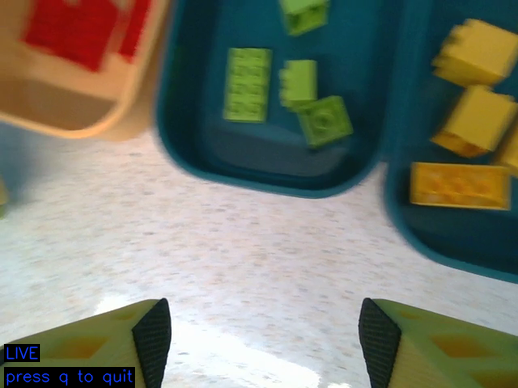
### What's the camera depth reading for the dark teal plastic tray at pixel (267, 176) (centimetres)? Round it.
Approximately 27 cm

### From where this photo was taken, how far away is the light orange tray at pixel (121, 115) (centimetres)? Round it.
Approximately 23 cm

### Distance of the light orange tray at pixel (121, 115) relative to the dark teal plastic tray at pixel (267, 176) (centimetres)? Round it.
Approximately 12 cm

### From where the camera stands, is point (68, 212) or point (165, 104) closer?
Point (165, 104)

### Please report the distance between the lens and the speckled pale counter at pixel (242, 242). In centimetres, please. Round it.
Approximately 28 cm

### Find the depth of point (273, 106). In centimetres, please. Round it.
Approximately 28 cm

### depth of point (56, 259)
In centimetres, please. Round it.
Approximately 30 cm

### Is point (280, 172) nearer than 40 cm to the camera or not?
Yep

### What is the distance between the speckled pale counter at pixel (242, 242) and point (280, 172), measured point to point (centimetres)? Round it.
Approximately 7 cm

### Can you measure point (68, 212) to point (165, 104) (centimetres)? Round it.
Approximately 16 cm

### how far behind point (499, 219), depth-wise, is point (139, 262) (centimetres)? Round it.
Approximately 4 cm

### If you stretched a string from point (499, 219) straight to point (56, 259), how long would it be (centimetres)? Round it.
Approximately 39 cm

